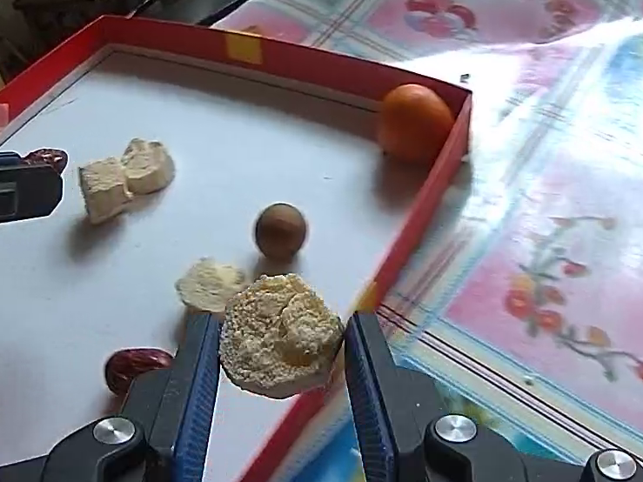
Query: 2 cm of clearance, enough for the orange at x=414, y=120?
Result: No
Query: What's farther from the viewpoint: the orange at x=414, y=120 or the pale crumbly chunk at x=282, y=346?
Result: The orange
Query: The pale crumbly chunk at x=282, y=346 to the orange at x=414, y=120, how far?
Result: Approximately 14.1 cm
